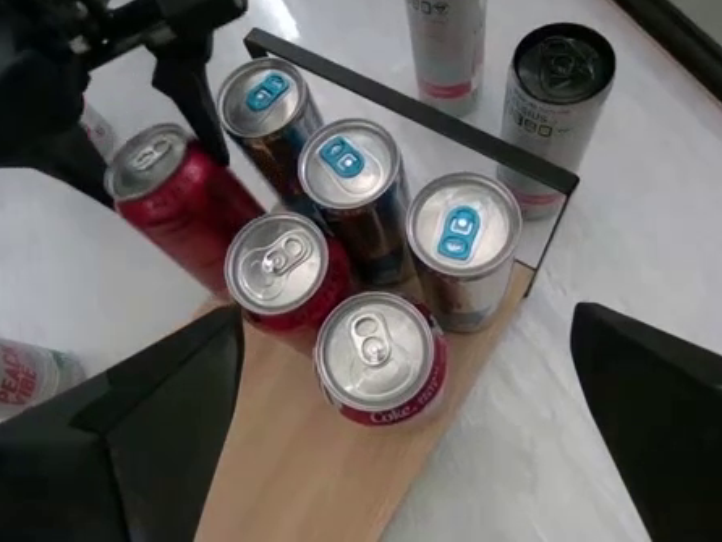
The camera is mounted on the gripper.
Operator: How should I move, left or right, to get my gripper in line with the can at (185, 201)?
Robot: Hmm, left.
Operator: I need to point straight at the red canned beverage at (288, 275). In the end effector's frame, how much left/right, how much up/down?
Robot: The gripper should go 4.5 cm left and 4.7 cm down.
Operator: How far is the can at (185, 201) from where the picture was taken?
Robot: 27.2 cm from the camera.
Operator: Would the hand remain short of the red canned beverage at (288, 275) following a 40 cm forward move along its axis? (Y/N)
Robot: N
